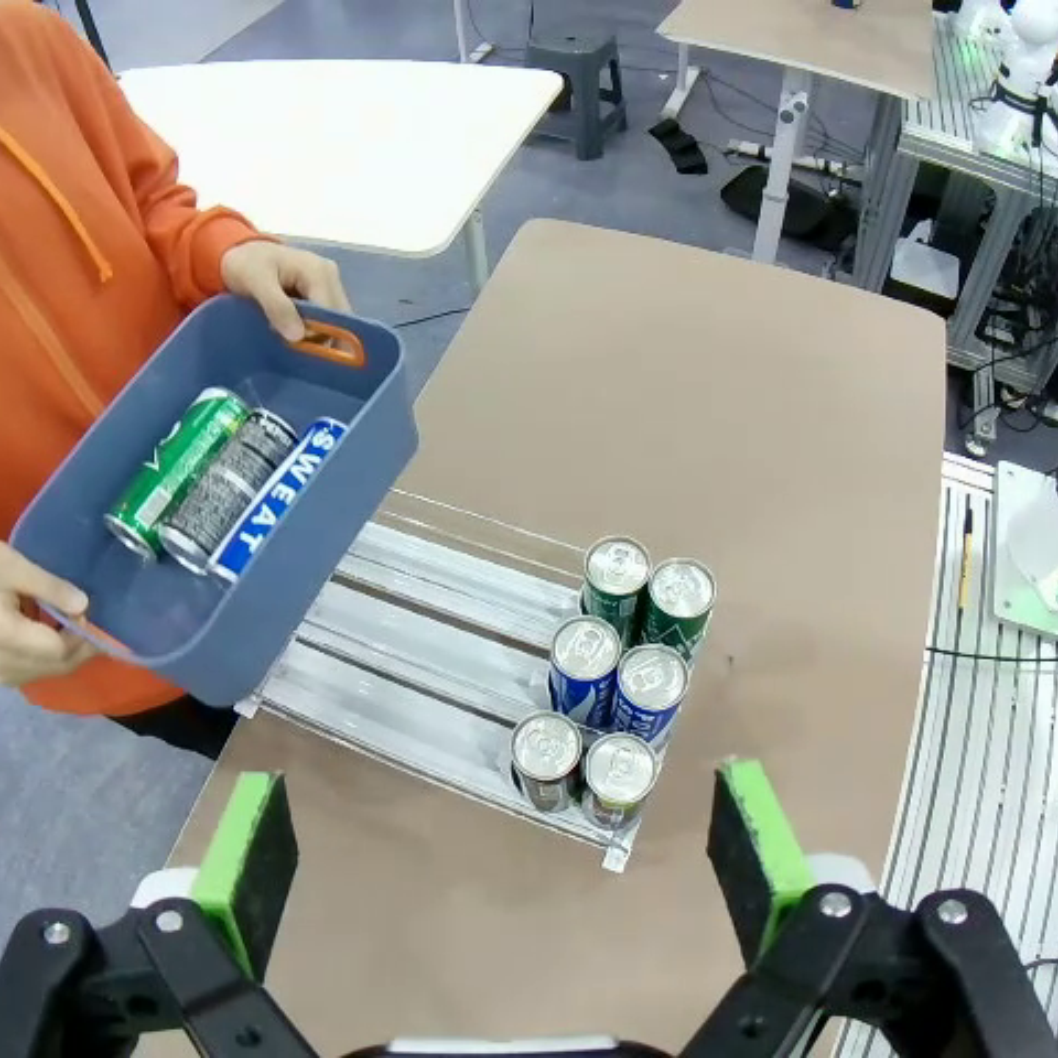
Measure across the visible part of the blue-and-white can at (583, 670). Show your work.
Actual size: about 4.8 cm
Endpoints: (551, 666), (616, 675)
Apparent size = sqrt((616 - 551)^2 + (675 - 666)^2) = 66 px
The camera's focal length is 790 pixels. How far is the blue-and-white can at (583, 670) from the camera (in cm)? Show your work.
Depth = focal length * actual size / apparent size = 790 * 4.8 / 66 = 57.5 cm
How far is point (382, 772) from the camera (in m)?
0.672
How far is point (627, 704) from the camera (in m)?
0.553
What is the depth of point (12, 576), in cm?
45.2
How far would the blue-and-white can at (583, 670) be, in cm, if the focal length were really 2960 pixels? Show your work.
Depth = focal length * actual size / apparent size = 2960 * 4.8 / 66 = 215.3 cm
